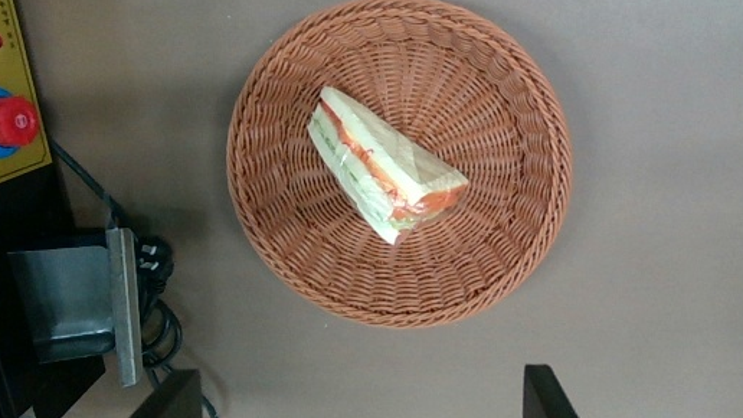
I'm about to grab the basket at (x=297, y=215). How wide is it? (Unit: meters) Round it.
0.29 meters.

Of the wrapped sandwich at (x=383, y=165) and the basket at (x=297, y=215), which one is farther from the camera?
The basket.

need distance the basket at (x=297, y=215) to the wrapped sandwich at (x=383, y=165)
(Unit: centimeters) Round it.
15 centimeters.

